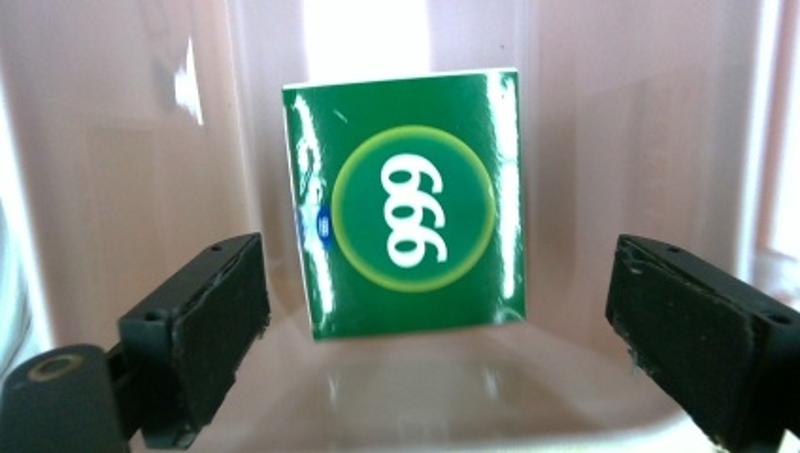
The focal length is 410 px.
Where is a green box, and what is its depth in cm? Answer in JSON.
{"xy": [406, 163], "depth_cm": 14.1}
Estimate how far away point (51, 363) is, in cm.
5.8
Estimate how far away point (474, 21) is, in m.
0.195
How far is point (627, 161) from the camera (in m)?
0.210
